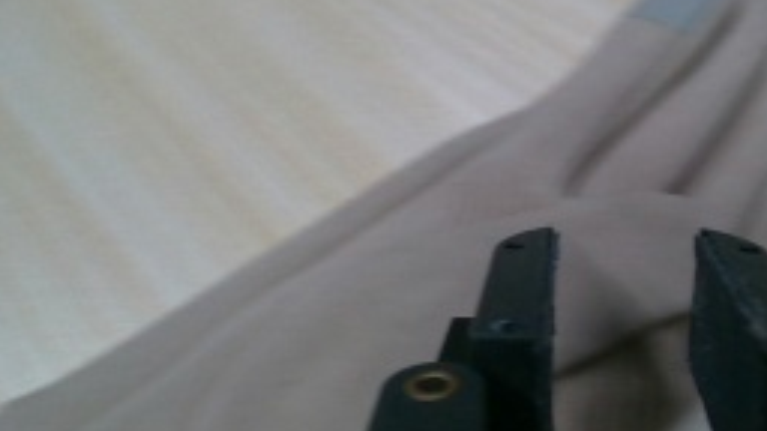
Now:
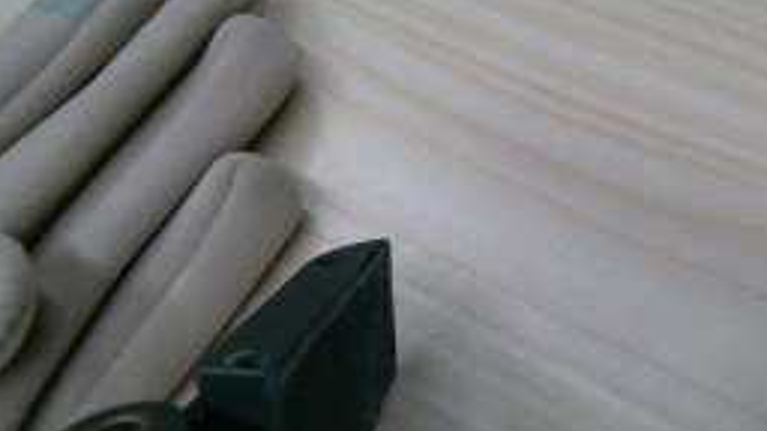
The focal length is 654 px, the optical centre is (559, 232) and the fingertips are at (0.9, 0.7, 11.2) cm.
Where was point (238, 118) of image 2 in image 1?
out of view
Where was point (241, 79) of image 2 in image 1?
out of view
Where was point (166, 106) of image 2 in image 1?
[740, 115]
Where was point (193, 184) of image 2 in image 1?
[765, 181]
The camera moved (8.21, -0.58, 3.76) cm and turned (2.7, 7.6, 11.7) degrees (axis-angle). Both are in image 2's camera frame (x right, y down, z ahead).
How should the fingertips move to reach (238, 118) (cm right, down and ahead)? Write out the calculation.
Same point in image 1: out of view, so can't triangulate
Depth by eye ≈ 12.5 cm
Right of the camera = (x - centre x) * depth / focal length = (238 - 559) * 12.5 / 654 = -6.1 cm
Down from the camera = (y - centre y) * depth / focal length = (118 - 232) * 12.5 / 654 = -2.2 cm
From the fingertips = (right, down, depth) - fingertips = (-6.1, -2.2, 12.5) - (0.9, 0.7, 11.2) = (-7.0, -2.9, 1.3) cm
Between the fingers? no
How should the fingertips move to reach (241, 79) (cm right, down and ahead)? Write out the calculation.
Same point in image 1: out of view, so can't triangulate
Depth by eye ≈ 12.6 cm
Right of the camera = (x - centre x) * depth / focal length = (241 - 559) * 12.6 / 654 = -6.1 cm
Down from the camera = (y - centre y) * depth / focal length = (79 - 232) * 12.6 / 654 = -2.9 cm
From the fingertips = (right, down, depth) - fingertips = (-6.1, -2.9, 12.6) - (0.9, 0.7, 11.2) = (-7.0, -3.6, 1.4) cm
Between the fingers? no
